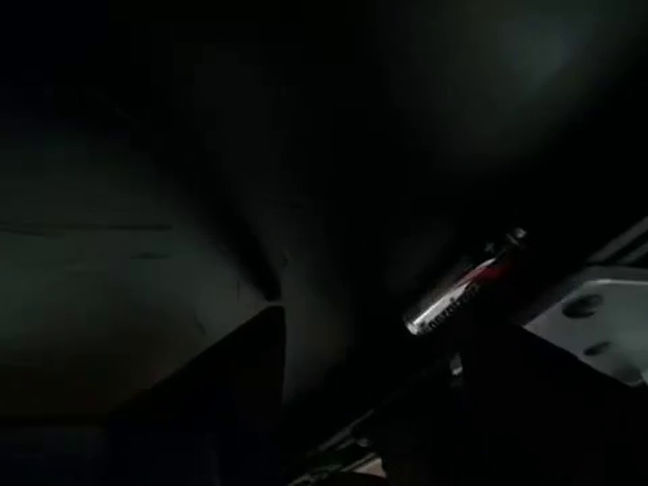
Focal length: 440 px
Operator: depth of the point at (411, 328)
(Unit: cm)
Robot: approximately 13.5 centimetres
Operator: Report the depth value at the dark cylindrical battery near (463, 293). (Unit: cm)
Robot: approximately 12.0 centimetres
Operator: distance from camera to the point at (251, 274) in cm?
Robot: approximately 10.0 centimetres
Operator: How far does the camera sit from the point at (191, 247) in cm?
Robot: approximately 8.8 centimetres
